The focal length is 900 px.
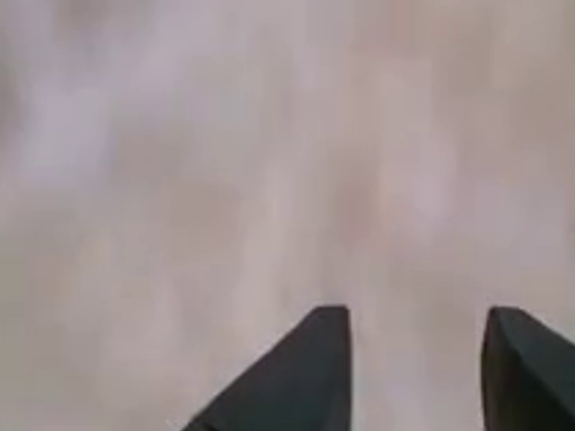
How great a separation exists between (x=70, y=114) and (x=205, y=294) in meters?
0.05

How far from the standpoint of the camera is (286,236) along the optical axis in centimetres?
19.9

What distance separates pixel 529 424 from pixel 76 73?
151 mm

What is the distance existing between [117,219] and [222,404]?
12.6 cm

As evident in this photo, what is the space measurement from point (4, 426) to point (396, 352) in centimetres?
8.5

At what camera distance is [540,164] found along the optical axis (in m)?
0.20

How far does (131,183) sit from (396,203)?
60 millimetres

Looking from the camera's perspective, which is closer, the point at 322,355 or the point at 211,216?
the point at 322,355

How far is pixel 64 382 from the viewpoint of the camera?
193 millimetres

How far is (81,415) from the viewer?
192 mm

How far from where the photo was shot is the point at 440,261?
199 mm

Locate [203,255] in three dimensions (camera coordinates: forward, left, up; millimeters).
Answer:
(198, 18, -9)

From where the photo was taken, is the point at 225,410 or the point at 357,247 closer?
the point at 225,410

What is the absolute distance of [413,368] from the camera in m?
0.20

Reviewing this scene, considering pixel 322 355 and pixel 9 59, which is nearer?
pixel 322 355

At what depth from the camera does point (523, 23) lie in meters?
0.21

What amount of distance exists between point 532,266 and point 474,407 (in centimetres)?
3.4

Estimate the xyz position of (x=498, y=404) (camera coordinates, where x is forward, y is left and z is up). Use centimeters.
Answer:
(9.2, -2.2, -2.0)

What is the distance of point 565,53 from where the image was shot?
0.21 meters

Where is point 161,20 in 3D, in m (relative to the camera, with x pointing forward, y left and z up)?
(0.208, 0.029, 0.045)

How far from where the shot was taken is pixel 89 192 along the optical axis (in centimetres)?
20.1
